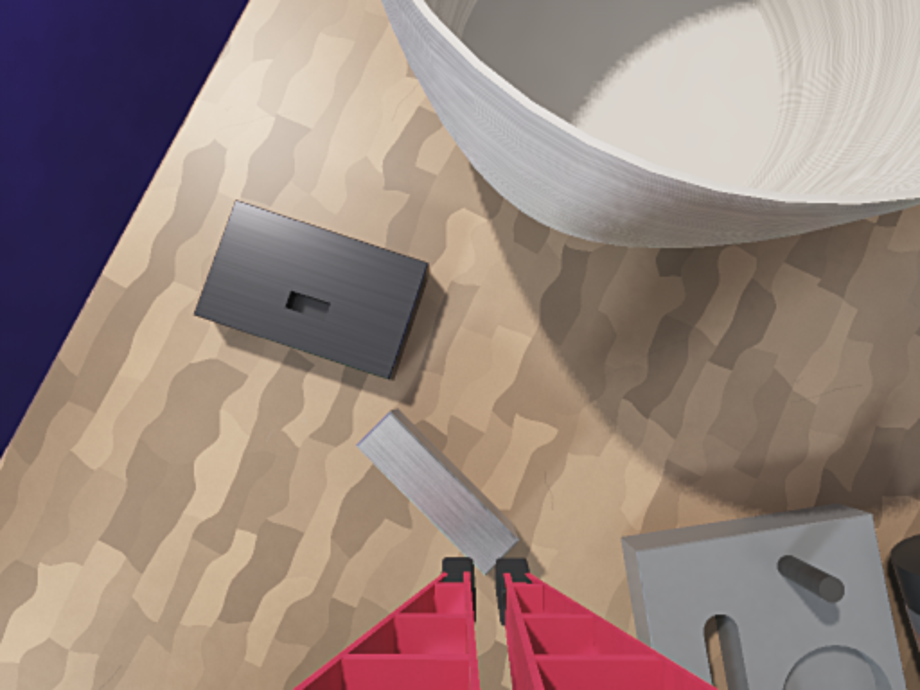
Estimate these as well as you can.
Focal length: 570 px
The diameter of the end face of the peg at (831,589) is 0.8 cm.
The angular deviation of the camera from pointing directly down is 4 deg.
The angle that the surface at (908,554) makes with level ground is 90 deg.
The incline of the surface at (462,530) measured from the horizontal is 0 deg.
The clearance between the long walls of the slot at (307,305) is 0.6 cm.
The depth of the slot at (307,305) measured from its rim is 0.8 cm.
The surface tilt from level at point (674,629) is 0 deg.
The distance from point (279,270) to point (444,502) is 9.8 cm.
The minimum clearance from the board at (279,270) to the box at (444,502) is 1.0 cm.
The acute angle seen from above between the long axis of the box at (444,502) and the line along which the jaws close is 44 deg.
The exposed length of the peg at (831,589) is 2.2 cm.
